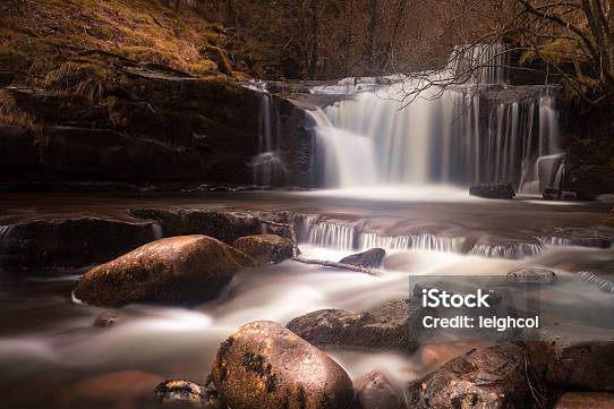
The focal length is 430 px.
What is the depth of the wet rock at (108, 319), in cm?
389.1
